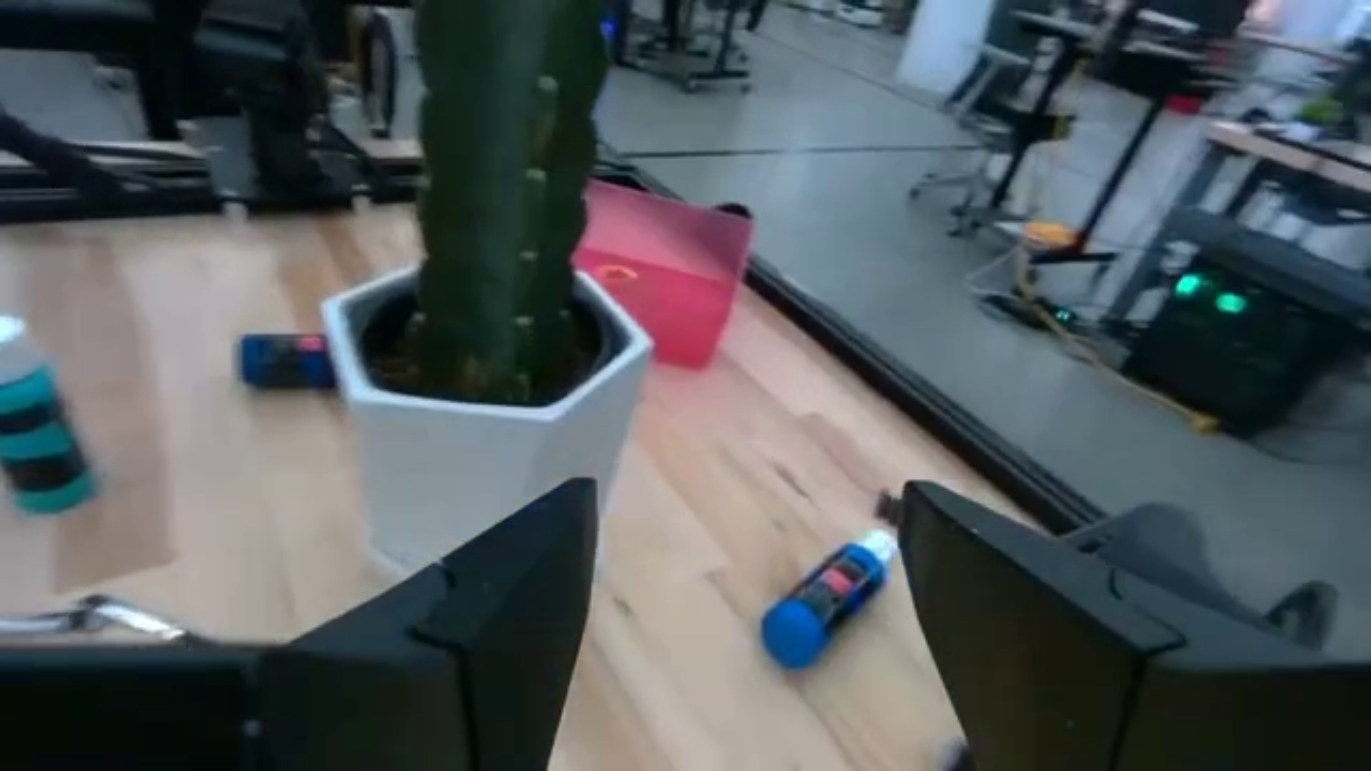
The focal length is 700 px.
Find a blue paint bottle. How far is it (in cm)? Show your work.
Pixel: (802, 622)
Opposite edges: (810, 574), (851, 615)
Apparent size = √((851 - 810)² + (615 - 574)²) = 58 px
Real size ≈ 2.9 cm
Depth = focal length · real size / apparent size = 700 · 2.9 / 58 = 35.0 cm
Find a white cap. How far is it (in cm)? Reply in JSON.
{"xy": [879, 542], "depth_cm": 40.6}
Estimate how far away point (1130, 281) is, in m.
2.816
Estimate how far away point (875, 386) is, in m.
0.593
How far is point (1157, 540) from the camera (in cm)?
39.5
